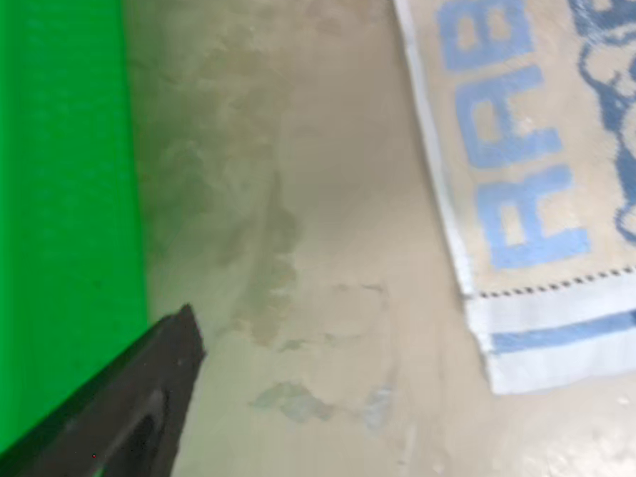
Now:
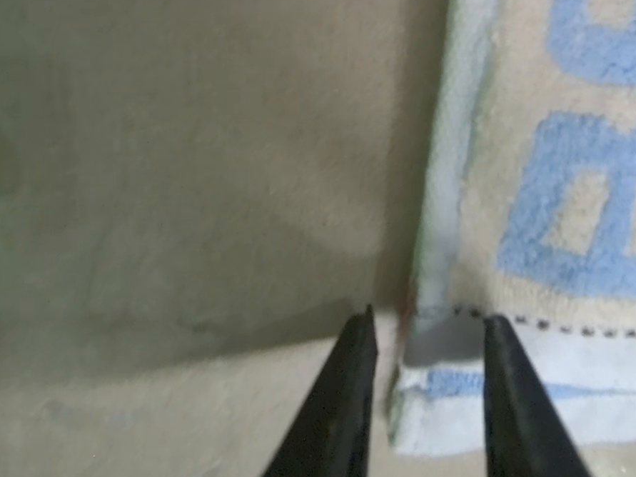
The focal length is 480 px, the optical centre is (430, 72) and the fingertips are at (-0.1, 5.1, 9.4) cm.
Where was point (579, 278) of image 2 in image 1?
[530, 255]
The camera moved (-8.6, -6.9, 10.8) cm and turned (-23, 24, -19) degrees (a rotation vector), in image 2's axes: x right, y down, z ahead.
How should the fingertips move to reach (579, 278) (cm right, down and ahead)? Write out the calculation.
Same point in image 1: (530, 255)
Lens distortion: small
With the camera's turn undone = (530, 255) rotated by (23, -24, 19) degrees = (296, 44)
Parallax in x = 296 - 579 = -283 px
Pixels from centre = 296 - 430 = -134 px
Depth = (focal length * move right - pixels from centre * move ahead) / parallax = (480 * (-8.6) - (-134) * 10.8) / (-283) = (-4128 - (-1447.2)) / (-283) = -2680.8 / (-283) = 9.5 cm
Right of the camera: about 3.0 cm
Down from the camera: about 3.8 cm
Offset = (right, down, depth) - fingertips = (3.0, 3.8, 9.5) - (-0.1, 5.1, 9.4) = (3.1, -1.3, 0.1) cm
Between the fingers? maybe
